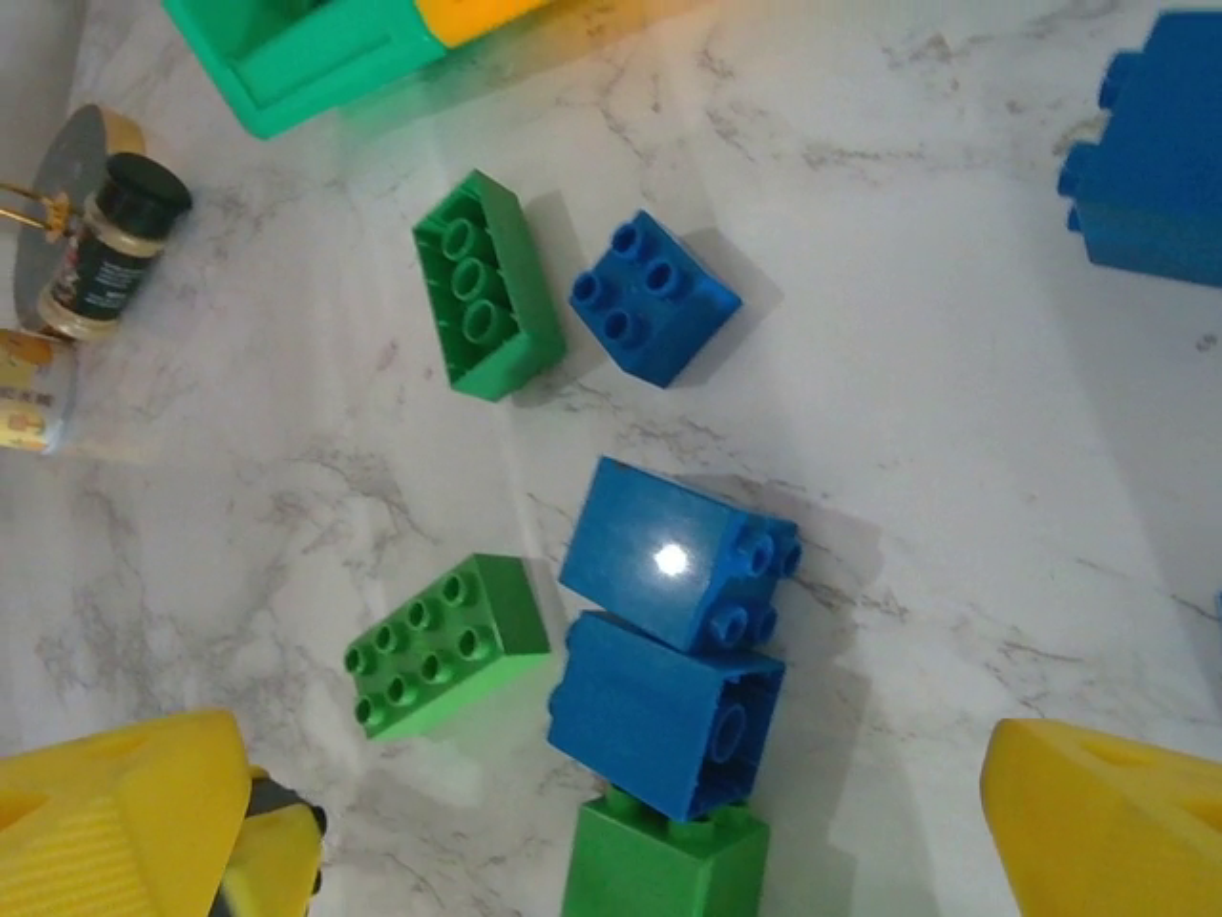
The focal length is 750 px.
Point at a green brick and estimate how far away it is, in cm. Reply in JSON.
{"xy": [468, 635], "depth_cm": 20.5}
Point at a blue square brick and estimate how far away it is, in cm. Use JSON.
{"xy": [684, 564], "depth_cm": 15.6}
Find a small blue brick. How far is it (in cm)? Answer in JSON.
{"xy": [646, 300], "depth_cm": 18.8}
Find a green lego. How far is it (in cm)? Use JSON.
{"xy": [489, 297], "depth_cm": 22.4}
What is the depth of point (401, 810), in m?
0.24
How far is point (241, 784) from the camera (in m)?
0.09
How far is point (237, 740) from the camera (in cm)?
9.3
